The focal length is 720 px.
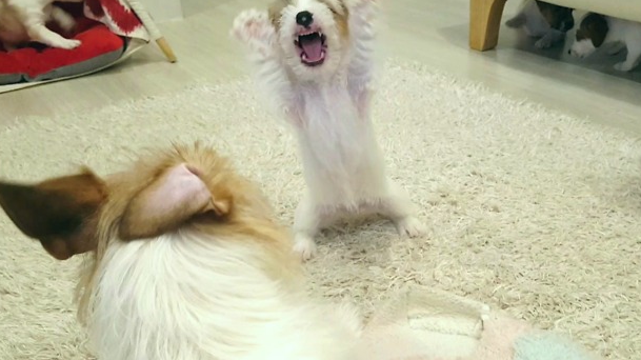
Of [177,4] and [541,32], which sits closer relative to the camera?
[541,32]

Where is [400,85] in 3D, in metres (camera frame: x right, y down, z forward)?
(0.26, -0.31, 2.36)

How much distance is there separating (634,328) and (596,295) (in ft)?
0.34

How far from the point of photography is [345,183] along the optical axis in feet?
4.68

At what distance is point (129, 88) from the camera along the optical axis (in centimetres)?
256

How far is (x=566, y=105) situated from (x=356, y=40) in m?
1.03

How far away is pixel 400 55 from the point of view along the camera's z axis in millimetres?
2699

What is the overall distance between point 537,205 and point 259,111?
0.98 metres

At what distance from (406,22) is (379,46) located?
70.7 inches

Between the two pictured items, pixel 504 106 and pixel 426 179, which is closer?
pixel 426 179

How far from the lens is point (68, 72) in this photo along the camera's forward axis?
2.67m

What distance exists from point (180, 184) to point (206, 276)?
9cm

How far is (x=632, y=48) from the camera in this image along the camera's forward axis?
2.38 metres

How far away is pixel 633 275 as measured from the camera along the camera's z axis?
134 cm

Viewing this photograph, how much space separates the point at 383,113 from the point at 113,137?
81 centimetres

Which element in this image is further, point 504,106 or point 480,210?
point 504,106

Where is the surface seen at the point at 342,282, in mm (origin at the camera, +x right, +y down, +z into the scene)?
(43, 198, 1387)

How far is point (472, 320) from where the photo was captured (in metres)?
1.25

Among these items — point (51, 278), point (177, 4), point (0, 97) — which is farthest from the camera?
point (177, 4)

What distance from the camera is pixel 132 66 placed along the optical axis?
2.78 metres

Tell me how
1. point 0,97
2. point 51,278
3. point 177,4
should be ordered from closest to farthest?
point 51,278 → point 0,97 → point 177,4

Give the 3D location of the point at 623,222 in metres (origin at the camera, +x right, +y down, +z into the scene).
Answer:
(0.63, 0.09, 1.50)

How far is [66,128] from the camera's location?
220 centimetres
